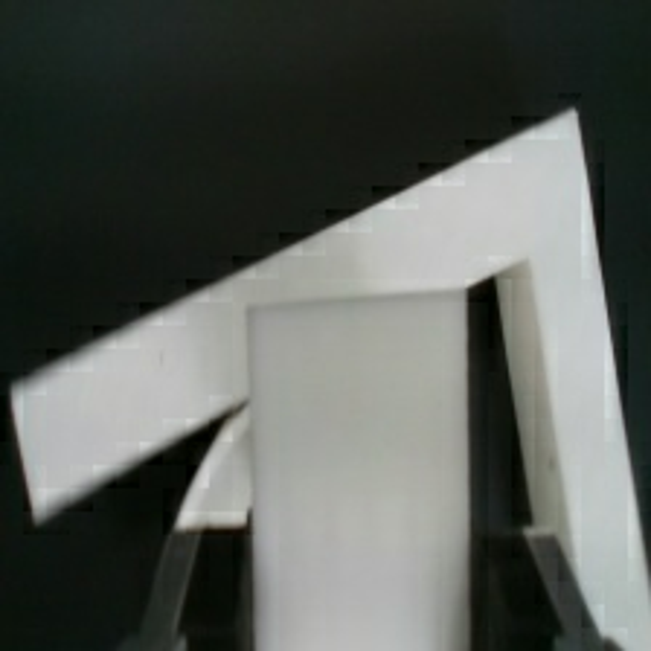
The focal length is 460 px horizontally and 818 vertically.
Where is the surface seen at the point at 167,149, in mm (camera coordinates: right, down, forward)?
(-57, -34, 161)

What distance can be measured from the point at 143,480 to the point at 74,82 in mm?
82

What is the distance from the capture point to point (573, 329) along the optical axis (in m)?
0.137

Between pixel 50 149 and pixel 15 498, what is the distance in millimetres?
71

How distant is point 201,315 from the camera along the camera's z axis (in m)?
0.133

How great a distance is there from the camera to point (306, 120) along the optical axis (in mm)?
162

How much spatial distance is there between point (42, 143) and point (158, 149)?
0.131 feet

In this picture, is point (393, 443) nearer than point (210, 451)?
Yes

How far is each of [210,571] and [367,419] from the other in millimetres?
31

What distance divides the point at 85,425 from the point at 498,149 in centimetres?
12.9

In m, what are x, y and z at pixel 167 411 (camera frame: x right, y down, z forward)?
(-0.048, 0.015, 0.134)

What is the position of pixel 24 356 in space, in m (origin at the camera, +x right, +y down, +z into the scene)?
(-0.108, 0.007, 0.162)

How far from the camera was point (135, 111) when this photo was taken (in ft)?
0.525

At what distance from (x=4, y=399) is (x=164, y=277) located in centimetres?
6.2

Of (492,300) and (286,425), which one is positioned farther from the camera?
(492,300)

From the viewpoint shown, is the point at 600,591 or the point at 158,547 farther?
the point at 158,547

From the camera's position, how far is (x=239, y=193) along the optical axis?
0.162 metres

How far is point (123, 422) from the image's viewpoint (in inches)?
5.28

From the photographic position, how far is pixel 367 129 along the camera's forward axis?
0.532 ft

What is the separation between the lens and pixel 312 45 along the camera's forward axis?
16.1cm

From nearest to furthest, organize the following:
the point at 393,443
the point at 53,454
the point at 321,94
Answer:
the point at 393,443, the point at 53,454, the point at 321,94

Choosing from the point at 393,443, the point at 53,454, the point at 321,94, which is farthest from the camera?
the point at 321,94

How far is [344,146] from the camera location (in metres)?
0.162
